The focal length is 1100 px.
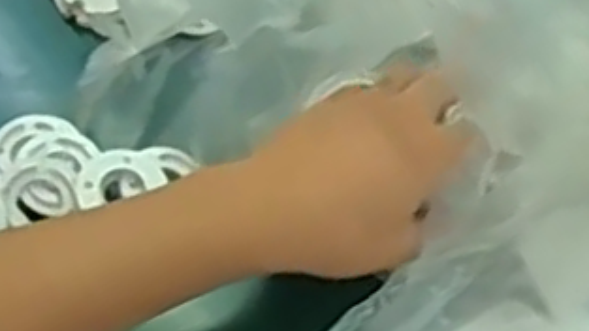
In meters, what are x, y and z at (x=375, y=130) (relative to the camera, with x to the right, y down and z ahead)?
(0.035, -0.015, 0.483)

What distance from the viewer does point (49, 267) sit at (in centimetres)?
43.8

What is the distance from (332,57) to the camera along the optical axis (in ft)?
1.77

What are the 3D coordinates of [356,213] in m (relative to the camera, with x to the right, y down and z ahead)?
(0.027, 0.020, 0.473)

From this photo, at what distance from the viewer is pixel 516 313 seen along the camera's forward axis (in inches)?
18.92

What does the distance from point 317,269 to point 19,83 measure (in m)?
0.23

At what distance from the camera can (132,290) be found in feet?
1.48

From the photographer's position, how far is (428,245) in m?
0.48

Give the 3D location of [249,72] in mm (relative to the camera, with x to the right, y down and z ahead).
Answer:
(-22, -46, 545)

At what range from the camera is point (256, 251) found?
46.4 centimetres

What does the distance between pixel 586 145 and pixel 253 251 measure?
0.15 metres

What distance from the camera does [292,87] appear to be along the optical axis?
0.55 m

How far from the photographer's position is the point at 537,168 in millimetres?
493

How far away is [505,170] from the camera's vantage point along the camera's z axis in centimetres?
49.6

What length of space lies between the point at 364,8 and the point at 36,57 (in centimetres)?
20.5

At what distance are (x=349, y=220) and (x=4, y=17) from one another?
28.4 cm
